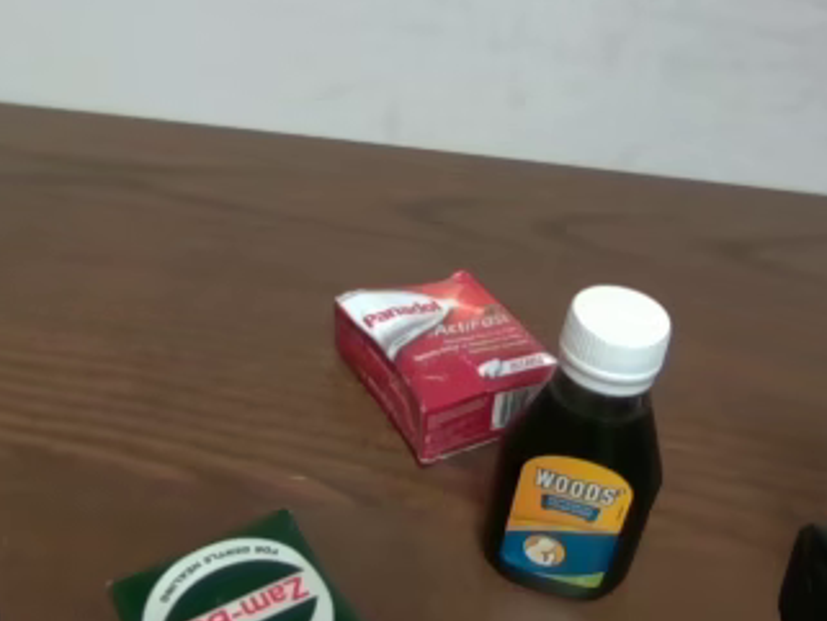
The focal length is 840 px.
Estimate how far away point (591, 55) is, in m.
0.56
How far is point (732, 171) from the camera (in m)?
0.59
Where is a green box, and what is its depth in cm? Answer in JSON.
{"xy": [238, 619], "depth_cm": 24.6}
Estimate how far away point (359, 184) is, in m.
0.56
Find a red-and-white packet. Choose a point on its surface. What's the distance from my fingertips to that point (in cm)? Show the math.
Where the fingertips would meet: pixel (359, 571), depth ≈ 9.5 cm
Red-and-white packet: pixel (439, 349), depth ≈ 35.1 cm
Ahead = object depth - fingertip depth = 35.1 - 9.5 = 25.6 cm
Right of the fingertips ≈ 3.1 cm
Down from the fingertips ≈ -0.3 cm
Straight-line distance = sqrt(ahead^2 + right^2 + down^2) = sqrt(25.6^2 + 3.1^2 + (-0.3)^2) = 25.8 cm
